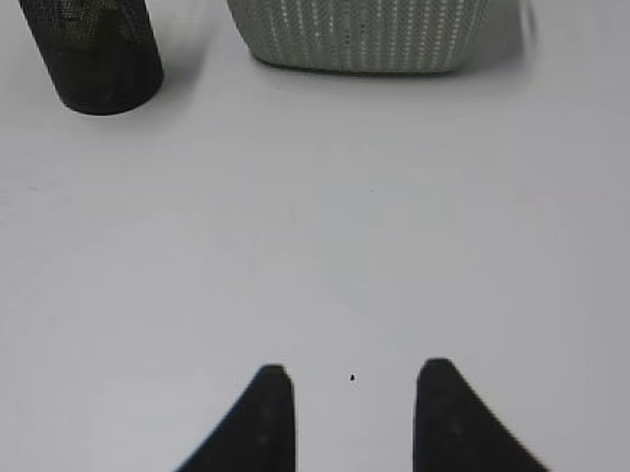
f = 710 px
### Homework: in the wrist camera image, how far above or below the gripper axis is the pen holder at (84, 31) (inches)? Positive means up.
1.0

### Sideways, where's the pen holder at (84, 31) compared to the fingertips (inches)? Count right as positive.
-6.4

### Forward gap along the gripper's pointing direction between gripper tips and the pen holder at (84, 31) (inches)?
14.8

